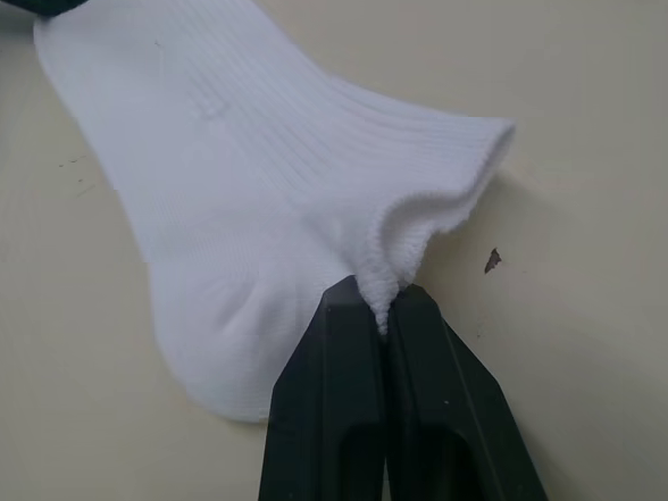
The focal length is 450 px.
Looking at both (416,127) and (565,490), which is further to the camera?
(416,127)

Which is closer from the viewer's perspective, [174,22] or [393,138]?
[393,138]

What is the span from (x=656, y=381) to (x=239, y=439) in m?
0.09

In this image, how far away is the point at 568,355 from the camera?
9.6 centimetres

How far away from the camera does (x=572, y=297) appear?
0.333 ft

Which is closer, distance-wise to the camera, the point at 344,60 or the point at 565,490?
the point at 565,490

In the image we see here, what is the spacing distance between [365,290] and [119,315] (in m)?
0.07

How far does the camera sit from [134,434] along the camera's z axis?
0.324ft

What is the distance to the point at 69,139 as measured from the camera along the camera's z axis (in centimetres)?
15.1

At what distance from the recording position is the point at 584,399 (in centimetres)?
9.1

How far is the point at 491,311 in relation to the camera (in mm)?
100

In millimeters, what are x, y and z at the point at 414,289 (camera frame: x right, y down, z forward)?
(16, 8, 88)

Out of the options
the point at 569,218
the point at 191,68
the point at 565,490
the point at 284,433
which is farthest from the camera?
the point at 191,68

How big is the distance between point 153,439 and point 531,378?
0.08m

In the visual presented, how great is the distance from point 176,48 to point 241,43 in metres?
0.02

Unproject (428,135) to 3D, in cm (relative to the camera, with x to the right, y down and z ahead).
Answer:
(2.4, -3.0, 11.4)

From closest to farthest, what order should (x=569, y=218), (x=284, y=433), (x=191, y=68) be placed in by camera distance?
(x=284, y=433), (x=569, y=218), (x=191, y=68)

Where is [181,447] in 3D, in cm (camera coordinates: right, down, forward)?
(-3.3, 4.2, 9.6)

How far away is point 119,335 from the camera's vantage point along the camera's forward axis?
110mm

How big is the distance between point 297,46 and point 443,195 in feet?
0.29

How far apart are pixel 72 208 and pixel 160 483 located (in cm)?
8.8

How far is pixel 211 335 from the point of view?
0.10 m

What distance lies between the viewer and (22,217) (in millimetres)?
138
